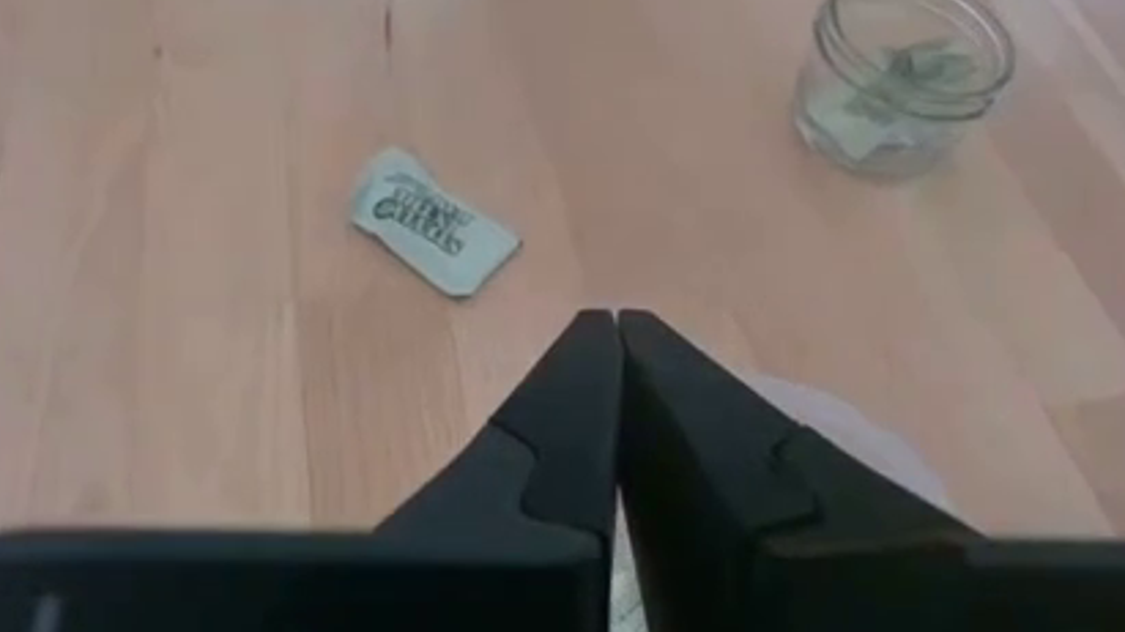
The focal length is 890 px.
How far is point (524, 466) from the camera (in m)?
0.067
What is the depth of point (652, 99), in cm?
35.5
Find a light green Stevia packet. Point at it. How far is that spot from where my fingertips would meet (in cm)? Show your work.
Where the fingertips would meet: pixel (608, 368), depth ≈ 10.9 cm
Light green Stevia packet: pixel (444, 236), depth ≈ 29.8 cm
Forward = object depth − fingertip depth = 29.8 − 10.9 = 18.9 cm
Right of the fingertips ≈ -3.7 cm
Down from the fingertips ≈ -1.2 cm
Straight-line distance = √(forward² + right² + down²) = √(18.9² + (-3.7)² + (-1.2)²) = 19.3 cm
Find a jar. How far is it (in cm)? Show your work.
Position in the image: (904, 72)
Edges: (816, 36), (978, 117)
Apparent size = √((978 − 816)² + (117 − 36)²) = 181 px
Physical size ≈ 6.2 cm
Distance = focal length × physical size ÷ apparent size = 890 × 6.2 ÷ 181 = 30.5 cm
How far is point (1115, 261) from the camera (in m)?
0.333
